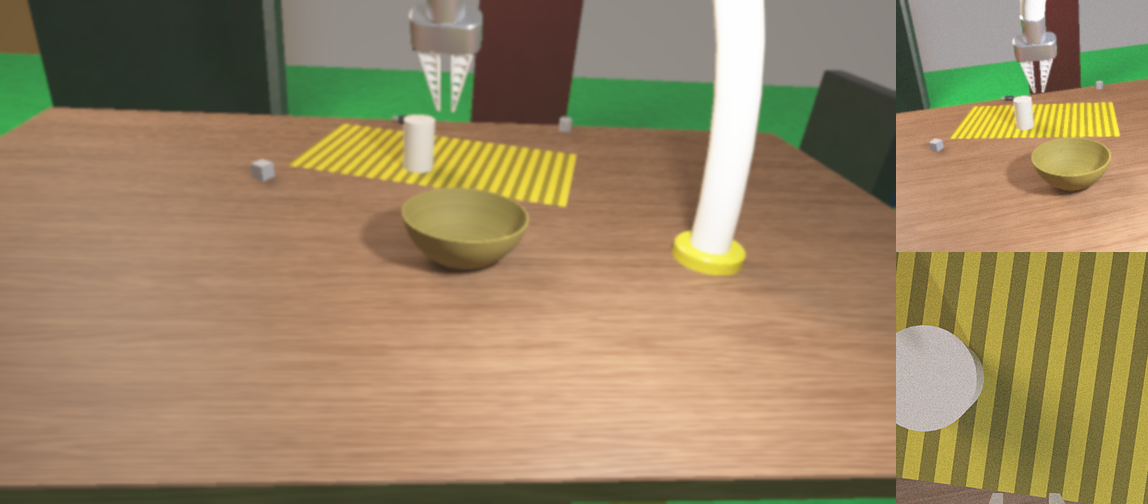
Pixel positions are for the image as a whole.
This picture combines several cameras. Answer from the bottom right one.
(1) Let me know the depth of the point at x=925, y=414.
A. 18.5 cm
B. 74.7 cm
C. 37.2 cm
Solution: A
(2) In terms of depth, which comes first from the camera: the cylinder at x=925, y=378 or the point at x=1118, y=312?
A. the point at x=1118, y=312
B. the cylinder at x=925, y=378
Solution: B
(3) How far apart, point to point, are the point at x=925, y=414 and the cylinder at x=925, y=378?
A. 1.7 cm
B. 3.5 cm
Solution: A
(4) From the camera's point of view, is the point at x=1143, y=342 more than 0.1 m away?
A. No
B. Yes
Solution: B
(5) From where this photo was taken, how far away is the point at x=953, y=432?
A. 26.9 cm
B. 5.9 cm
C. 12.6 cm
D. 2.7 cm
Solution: A
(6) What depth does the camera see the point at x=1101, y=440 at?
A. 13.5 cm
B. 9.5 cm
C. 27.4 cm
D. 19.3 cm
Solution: C
